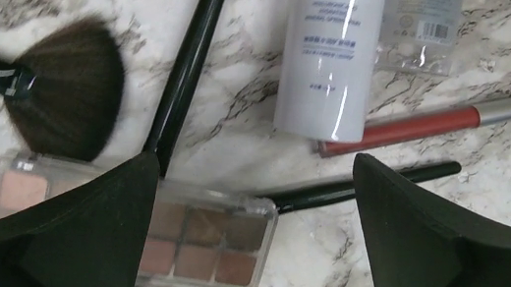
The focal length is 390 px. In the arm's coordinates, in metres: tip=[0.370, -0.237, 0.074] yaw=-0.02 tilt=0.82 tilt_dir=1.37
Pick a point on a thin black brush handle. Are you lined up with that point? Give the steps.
Thin black brush handle: pixel (185, 74)
Where the gripper would land if lowered vertically: (239, 140)
Error right in the image ≈ -0.027 m
Error up in the image ≈ 0.034 m
Image right, in the arm's axes = (cos(yaw), sin(yaw)) = (cos(-0.02), sin(-0.02)) = (1.000, -0.020)
Image up, in the arm's axes = (-sin(yaw), cos(yaw)) = (0.020, 1.000)
Move = error right × image right + error up × image up = -0.027 × (1.000, -0.020) + 0.034 × (0.020, 1.000) = (-0.026, 0.035) m
New position = tip + move = (0.370, -0.237) + (-0.026, 0.035) = (0.344, -0.202) m
Distance to move = √((-0.026)² + 0.035²) = 0.044 m
Lined up (within 0.02 m)? 0.044 ≥ 0.02, so no
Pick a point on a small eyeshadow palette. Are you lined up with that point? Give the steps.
Small eyeshadow palette: pixel (208, 238)
Where the gripper would land if lowered vertically: (239, 140)
Error right in the image ≈ -0.017 m
Error up in the image ≈ -0.046 m
Image right, in the arm's axes = (cos(yaw), sin(yaw)) = (cos(-0.02), sin(-0.02)) = (1.000, -0.020)
Image up, in the arm's axes = (-sin(yaw), cos(yaw)) = (0.020, 1.000)
Move = error right × image right + error up × image up = -0.017 × (1.000, -0.020) + (-0.046) × (0.020, 1.000) = (-0.018, -0.046) m
New position = tip + move = (0.370, -0.237) + (-0.018, -0.046) = (0.352, -0.283) m
Distance to move = √((-0.018)² + (-0.046)²) = 0.049 m
Lined up (within 0.02 m)? 0.049 ≥ 0.02, so no
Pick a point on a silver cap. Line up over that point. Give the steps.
Silver cap: pixel (499, 110)
Where the gripper would land if lowered vertically: (239, 140)
Error right in the image ≈ 0.151 m
Error up in the image ≈ 0.014 m
Image right, in the arm's axes = (cos(yaw), sin(yaw)) = (cos(-0.02), sin(-0.02)) = (1.000, -0.020)
Image up, in the arm's axes = (-sin(yaw), cos(yaw)) = (0.020, 1.000)
Move = error right × image right + error up × image up = 0.151 × (1.000, -0.020) + 0.014 × (0.020, 1.000) = (0.151, 0.011) m
New position = tip + move = (0.370, -0.237) + (0.151, 0.011) = (0.521, -0.226) m
Distance to move = √(0.151² + 0.011²) = 0.151 m
Lined up to begin with (within 0.02 m)? 0.151 ≥ 0.02, so no
